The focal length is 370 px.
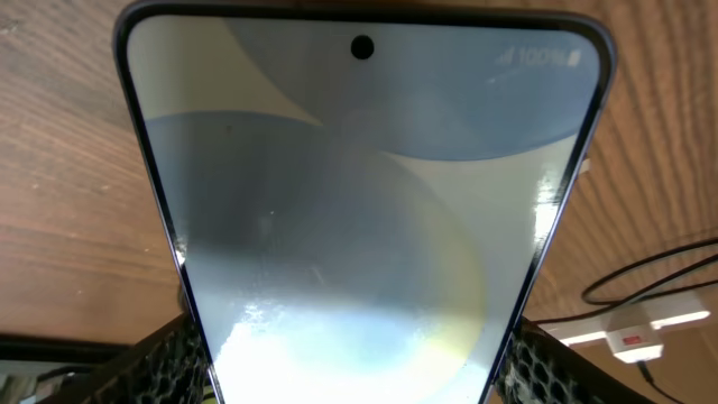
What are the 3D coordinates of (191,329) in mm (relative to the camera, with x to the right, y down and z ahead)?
(-43, 32, 92)

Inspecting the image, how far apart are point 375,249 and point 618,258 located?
0.977 ft

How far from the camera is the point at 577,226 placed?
226 mm

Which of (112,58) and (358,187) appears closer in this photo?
(358,187)

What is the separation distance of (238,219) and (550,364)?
72mm

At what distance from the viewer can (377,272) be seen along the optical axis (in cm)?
7.6

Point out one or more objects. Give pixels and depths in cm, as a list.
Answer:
- phone (359,202): 6.8 cm

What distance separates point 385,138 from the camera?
0.202 ft

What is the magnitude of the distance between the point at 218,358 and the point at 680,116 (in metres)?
0.189

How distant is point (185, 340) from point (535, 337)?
0.271 ft

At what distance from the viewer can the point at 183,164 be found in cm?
6.5

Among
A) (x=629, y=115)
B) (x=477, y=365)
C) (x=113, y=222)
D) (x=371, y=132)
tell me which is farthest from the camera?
(x=113, y=222)

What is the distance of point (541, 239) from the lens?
0.070 meters

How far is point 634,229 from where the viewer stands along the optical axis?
0.239 metres

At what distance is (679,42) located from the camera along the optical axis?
11.4 cm

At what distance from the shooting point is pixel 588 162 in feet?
0.543

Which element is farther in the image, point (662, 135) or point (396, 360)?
point (662, 135)

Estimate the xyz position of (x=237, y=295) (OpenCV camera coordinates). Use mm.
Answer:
(-27, 20, 80)
